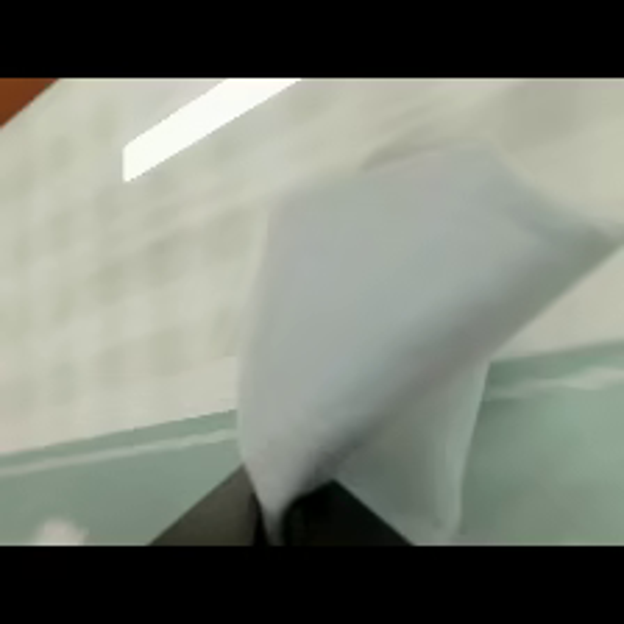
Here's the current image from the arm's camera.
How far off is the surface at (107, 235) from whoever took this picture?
23.4 in.
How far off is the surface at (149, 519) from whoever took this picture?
21.7 in.
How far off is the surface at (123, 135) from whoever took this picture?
23.2 in.
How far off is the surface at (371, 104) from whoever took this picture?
16.2 in.
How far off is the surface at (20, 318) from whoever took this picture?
27.0 in.
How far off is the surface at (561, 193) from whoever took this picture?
13.2 in.
